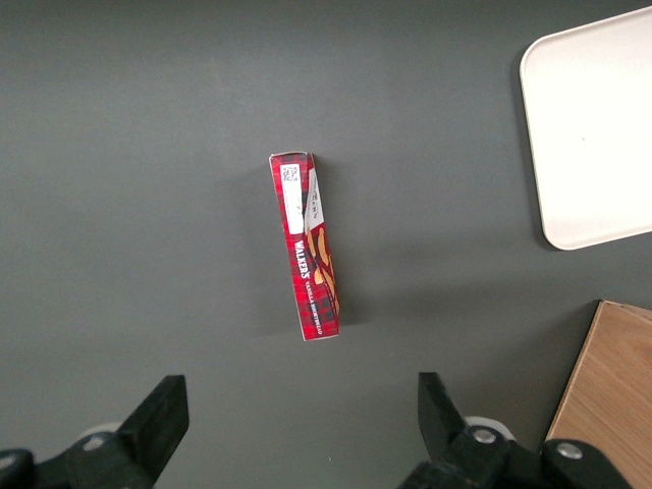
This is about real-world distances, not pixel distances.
distance the point at x=479, y=72 to the point at x=108, y=177 - 19.3 inches
distance the point at x=369, y=223 to the point at x=137, y=159 - 12.4 inches
distance the point at x=218, y=379 to the point at x=268, y=141 - 13.7 inches
camera-to-point at x=268, y=141 distance - 19.8 inches
the point at x=137, y=159 z distance from camera - 20.2 inches
sensor-to-point at x=218, y=379 distance - 22.8 inches
lens-to-point at x=479, y=72 distance - 18.9 inches
viewer distance to the point at x=369, y=223 - 20.6 inches
